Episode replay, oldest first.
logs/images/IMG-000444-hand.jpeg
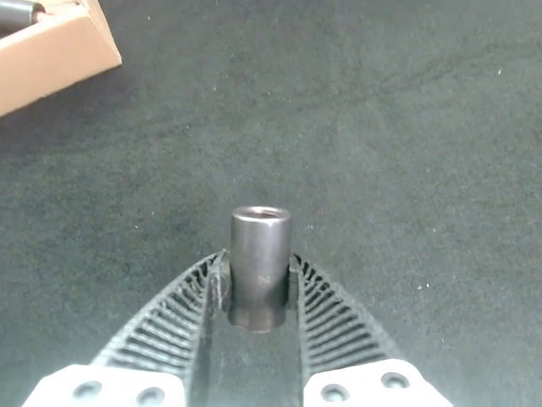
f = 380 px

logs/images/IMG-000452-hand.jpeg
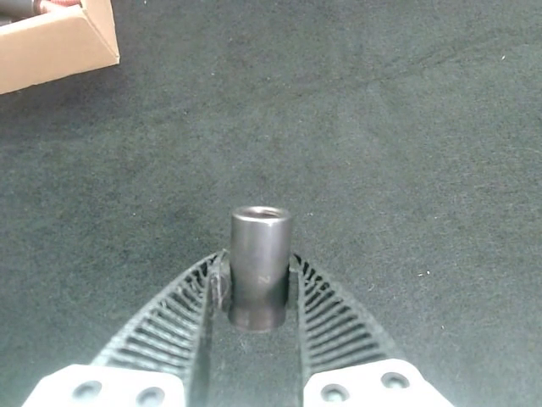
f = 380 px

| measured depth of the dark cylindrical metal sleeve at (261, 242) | 11.6 centimeters |
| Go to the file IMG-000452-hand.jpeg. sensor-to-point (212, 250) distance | 19.5 centimeters |
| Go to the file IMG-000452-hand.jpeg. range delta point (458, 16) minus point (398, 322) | 4.3 centimeters |
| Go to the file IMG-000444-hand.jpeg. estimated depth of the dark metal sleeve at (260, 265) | 11.7 centimeters |
